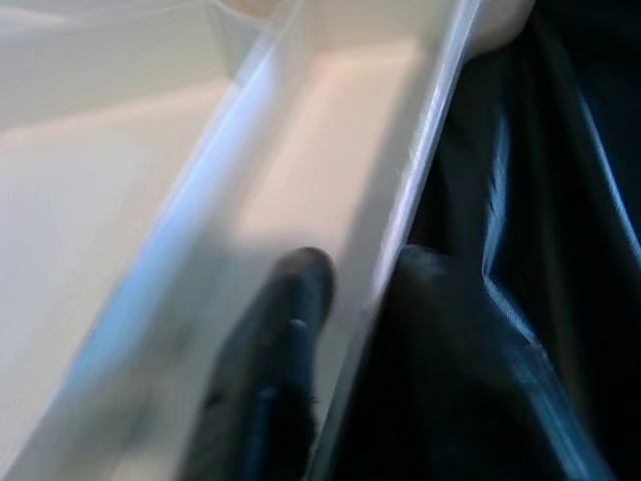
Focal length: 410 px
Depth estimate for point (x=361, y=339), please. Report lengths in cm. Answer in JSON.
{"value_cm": 8.2}
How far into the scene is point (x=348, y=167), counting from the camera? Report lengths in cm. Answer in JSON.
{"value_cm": 13.9}
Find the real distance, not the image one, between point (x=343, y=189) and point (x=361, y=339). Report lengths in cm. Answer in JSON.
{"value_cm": 6.4}
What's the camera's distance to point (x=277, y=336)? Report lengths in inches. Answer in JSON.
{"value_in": 2.6}
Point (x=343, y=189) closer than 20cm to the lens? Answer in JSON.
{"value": true}
